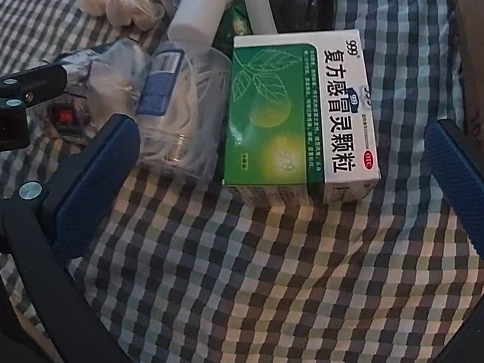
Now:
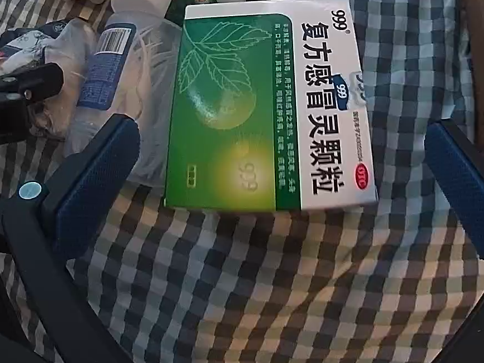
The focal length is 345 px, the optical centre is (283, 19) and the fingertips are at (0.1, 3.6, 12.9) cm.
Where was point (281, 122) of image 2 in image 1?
[310, 121]
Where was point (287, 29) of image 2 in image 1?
[313, 55]
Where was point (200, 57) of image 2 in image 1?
[248, 75]
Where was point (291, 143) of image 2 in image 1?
[317, 137]
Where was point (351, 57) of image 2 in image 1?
[361, 75]
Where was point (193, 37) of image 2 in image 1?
[242, 61]
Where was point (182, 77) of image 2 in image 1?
[235, 90]
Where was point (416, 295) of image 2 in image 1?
[416, 270]
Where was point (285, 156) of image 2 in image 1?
[313, 146]
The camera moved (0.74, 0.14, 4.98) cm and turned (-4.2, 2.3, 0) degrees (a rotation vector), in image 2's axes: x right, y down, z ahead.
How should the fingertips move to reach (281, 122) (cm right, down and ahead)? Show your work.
Same point in image 1: (310, 121)
Lens distortion: small
Corrected for the turn = (310, 121) rotated by (4.2, -2.3, 0) degrees = (296, 94)
Parallax in y = 94 - 122 = -28 px
Pixels from centre = 94 - 19 = 75 px
Depth = (focal length · move down - pixels from centre · move ahead) / parallax = (345 · 0.14 - 75 · 4.98) / (-28) = (48.3 - 373.5) / (-28) = -325.2 / (-28) = 11.6 cm
Right of the camera = (x - centre x) · depth / focal length = (281 - 283) · 11.6 / 345 = -0.1 cm
Down from the camera = (y - centre y) · depth / focal length = (122 - 19) · 11.6 / 345 = 3.5 cm
Offset = (right, down, depth) - fingertips = (-0.1, 3.5, 11.6) - (0.1, 3.6, 12.9) = (-0.2, -0.1, -1.3) cm
Would closing now pinch that exact spot? yes
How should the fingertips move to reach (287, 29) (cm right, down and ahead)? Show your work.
Same point in image 1: (313, 55)
Lens distortion: small
Corrected for the turn = (313, 55) rotated by (4.2, -2.3, 0) degrees = (299, 30)
Parallax in x = 299 - 287 = 12 px
Pixels from centre = 299 - 283 = 16 px
Depth = (focal length · move right - pixels from centre · move ahead) / parallax = (345 · 0.74 - 16 · 4.98) / 12 = (255.3 - 79.68) / 12 = 175.62 / 12 = 14.6 cm
Right of the camera = (x - centre x) · depth / focal length = (287 - 283) · 14.6 / 345 = 0.2 cm
Down from the camera = (y - centre y) · depth / focal length = (29 - 19) · 14.6 / 345 = 0.4 cm
Offset = (right, down, depth) - fingertips = (0.2, 0.4, 14.6) - (0.1, 3.6, 12.9) = (0.1, -3.2, 1.7) cm
Would closing now pinch that exact spot? no
